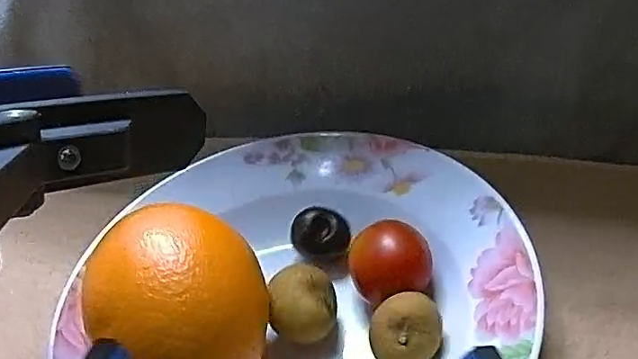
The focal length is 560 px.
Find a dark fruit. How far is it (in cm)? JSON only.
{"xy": [319, 229], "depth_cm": 22.0}
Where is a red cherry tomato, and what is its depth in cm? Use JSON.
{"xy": [388, 258], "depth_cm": 19.4}
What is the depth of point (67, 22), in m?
0.26
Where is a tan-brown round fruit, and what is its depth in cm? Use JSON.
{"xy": [408, 319], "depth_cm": 17.8}
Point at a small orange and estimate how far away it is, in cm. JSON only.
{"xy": [174, 282], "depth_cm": 16.0}
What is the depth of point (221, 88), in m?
0.27
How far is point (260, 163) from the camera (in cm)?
25.4
